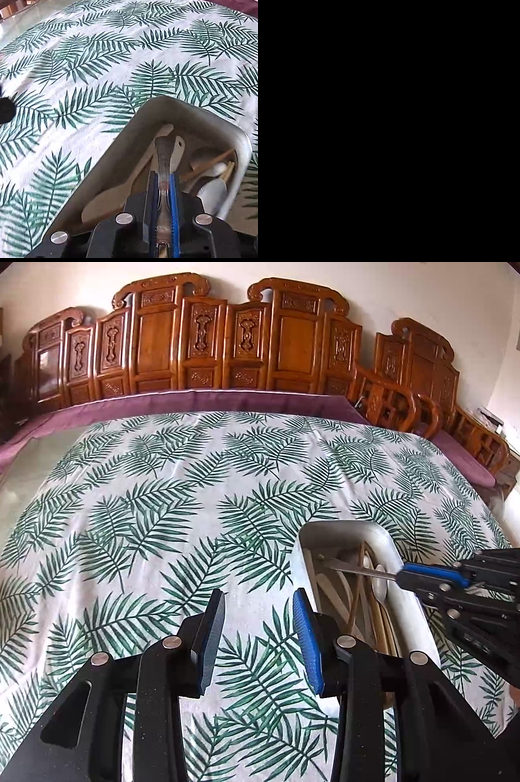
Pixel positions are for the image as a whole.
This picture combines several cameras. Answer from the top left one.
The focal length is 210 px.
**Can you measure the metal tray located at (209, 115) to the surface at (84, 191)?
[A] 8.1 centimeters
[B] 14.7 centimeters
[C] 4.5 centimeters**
B

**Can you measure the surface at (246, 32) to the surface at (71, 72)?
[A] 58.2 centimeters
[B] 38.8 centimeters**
B

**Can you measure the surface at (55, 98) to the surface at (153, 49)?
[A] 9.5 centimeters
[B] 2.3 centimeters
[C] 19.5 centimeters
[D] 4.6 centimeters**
C

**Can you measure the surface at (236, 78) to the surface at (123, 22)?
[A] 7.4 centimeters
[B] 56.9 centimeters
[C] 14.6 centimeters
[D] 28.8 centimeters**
D

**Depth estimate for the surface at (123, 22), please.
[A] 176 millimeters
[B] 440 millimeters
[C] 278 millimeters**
B

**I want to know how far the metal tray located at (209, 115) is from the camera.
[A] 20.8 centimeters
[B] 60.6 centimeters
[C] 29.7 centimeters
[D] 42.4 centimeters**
A

